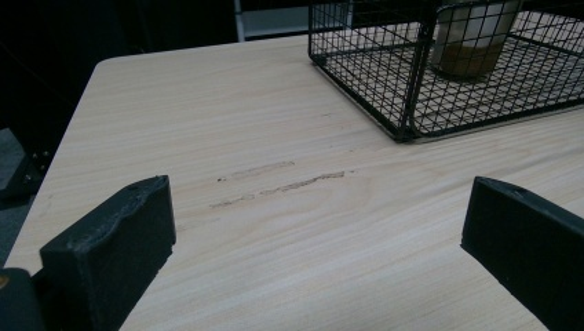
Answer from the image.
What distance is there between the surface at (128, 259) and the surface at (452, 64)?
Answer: 357 millimeters
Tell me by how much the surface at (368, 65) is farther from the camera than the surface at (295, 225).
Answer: Something like 199 millimeters.
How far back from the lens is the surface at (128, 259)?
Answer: The depth is 68 millimeters.
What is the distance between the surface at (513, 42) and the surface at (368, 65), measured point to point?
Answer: About 242 millimeters, straight-line.
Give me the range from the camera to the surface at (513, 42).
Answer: Looks like 436 millimeters.
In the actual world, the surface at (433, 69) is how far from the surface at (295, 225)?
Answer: Around 284 millimeters, point to point.
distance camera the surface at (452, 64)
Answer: I'd say 323 millimeters.
